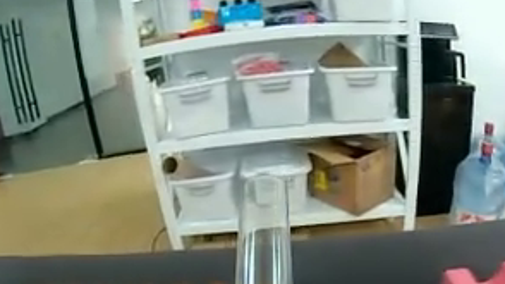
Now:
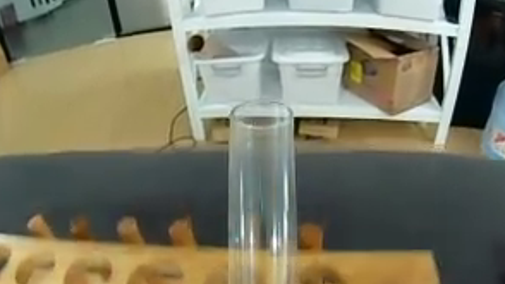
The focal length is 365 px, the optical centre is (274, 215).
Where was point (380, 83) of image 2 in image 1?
[343, 187]
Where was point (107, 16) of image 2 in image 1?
[88, 137]
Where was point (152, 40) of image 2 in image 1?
[130, 162]
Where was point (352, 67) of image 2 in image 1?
[316, 176]
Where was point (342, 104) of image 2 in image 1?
[310, 211]
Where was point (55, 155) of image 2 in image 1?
[52, 257]
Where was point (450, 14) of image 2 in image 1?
[401, 110]
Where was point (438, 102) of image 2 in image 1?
[401, 195]
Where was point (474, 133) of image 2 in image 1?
[440, 217]
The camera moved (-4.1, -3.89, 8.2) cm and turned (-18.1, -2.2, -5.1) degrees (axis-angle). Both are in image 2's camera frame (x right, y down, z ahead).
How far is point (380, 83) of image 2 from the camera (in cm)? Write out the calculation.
In image 1: (343, 187)
Lens distortion: too large to triangulate
Estimated depth ≈ 138.4 cm
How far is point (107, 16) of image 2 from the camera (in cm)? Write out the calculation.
In image 1: (88, 137)
Lens distortion: too large to triangulate
Estimated depth ≈ 281.2 cm
